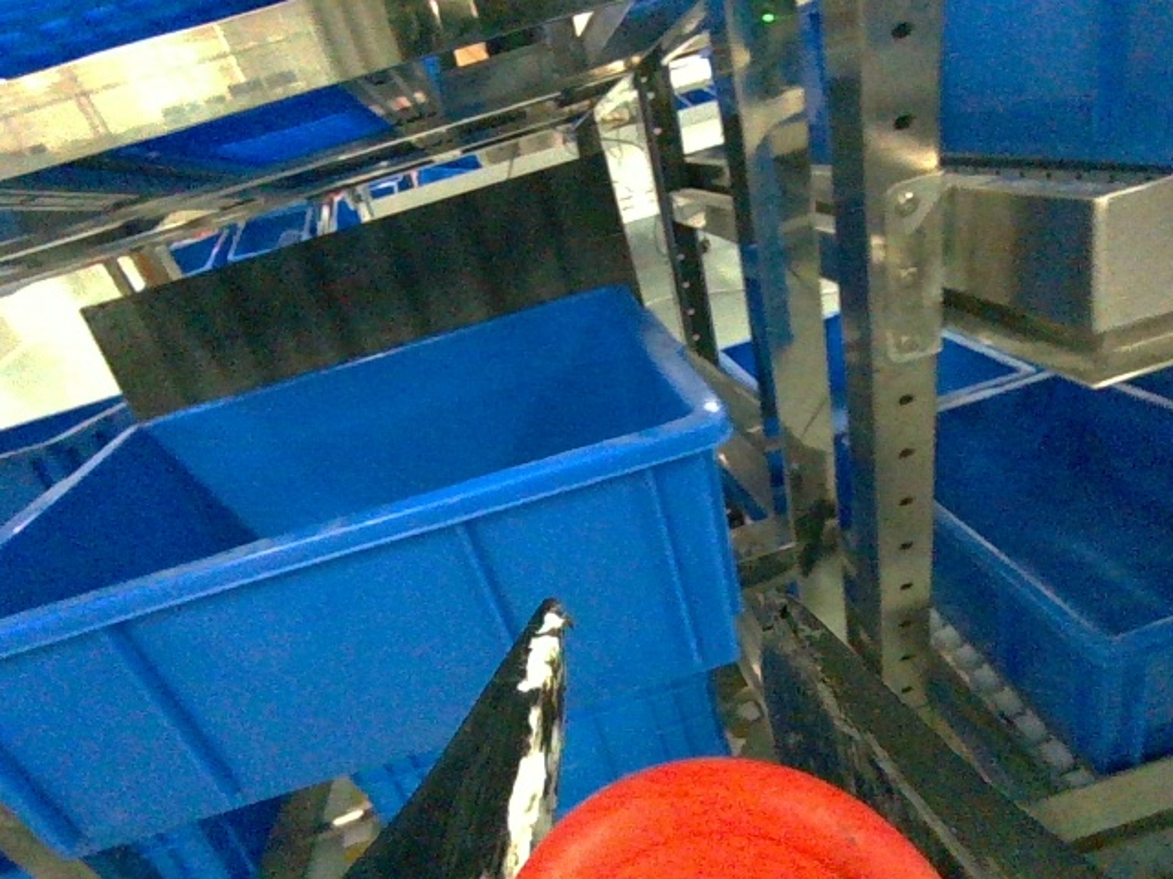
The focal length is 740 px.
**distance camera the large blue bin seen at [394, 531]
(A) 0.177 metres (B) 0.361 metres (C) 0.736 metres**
B

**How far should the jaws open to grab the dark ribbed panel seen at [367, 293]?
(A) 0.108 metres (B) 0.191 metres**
A

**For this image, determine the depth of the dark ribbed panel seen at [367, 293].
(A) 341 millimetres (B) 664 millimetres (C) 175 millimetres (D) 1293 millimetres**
B

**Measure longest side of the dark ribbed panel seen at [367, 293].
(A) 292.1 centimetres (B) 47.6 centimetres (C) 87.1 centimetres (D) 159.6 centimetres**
B

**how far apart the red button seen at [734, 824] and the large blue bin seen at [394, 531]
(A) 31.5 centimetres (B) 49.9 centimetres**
A

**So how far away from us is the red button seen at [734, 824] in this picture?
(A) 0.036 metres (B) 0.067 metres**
B

